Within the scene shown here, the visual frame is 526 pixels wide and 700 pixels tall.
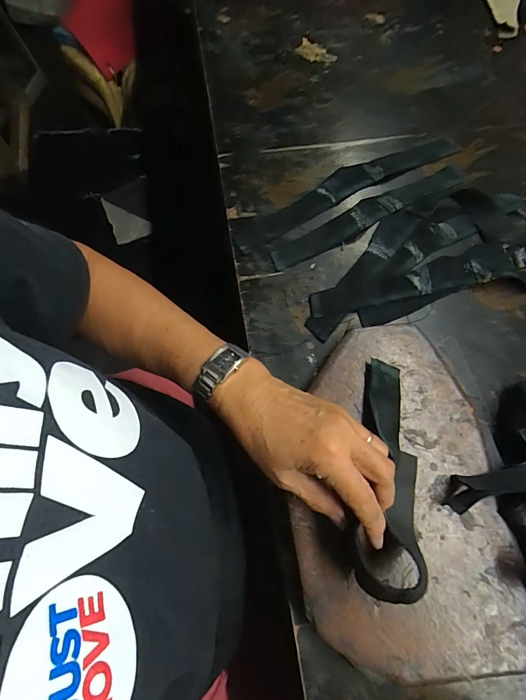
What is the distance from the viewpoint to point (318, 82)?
495mm

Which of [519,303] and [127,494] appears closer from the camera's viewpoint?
[127,494]

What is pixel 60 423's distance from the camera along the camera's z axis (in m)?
0.181

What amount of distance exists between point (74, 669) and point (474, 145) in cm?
60.1

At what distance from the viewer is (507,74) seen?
0.494 metres

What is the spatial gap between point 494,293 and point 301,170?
0.859 feet

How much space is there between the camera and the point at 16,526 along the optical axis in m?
0.156

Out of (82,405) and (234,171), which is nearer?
(82,405)

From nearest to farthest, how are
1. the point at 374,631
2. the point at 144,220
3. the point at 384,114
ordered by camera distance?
1. the point at 374,631
2. the point at 384,114
3. the point at 144,220

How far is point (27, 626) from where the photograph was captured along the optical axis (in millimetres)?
154

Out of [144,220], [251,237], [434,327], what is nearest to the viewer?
[434,327]

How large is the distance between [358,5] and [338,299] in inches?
18.89

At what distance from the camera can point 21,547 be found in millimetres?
157

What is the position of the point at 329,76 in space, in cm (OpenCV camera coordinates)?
(9.1, -37.4, 49.8)

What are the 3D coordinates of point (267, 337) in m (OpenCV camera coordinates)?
(0.005, -0.012, 0.368)

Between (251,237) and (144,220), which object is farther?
(144,220)

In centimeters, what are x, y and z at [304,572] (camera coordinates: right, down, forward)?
(3.2, 17.1, 27.8)

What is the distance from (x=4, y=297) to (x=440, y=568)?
1.165 ft

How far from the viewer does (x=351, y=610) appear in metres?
0.268

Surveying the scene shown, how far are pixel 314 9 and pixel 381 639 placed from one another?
0.748 meters

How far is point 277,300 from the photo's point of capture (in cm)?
38.3

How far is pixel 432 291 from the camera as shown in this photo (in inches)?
15.10

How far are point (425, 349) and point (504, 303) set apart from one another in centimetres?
11.7
